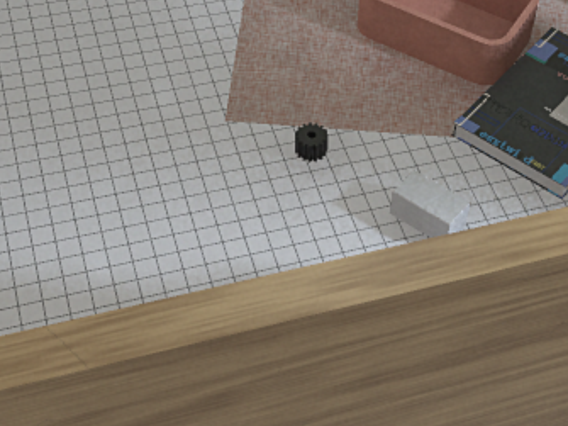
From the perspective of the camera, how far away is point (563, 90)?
1.05 m

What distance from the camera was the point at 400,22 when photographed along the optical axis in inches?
42.51

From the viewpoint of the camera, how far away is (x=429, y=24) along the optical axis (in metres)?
1.06

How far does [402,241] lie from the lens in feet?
3.12
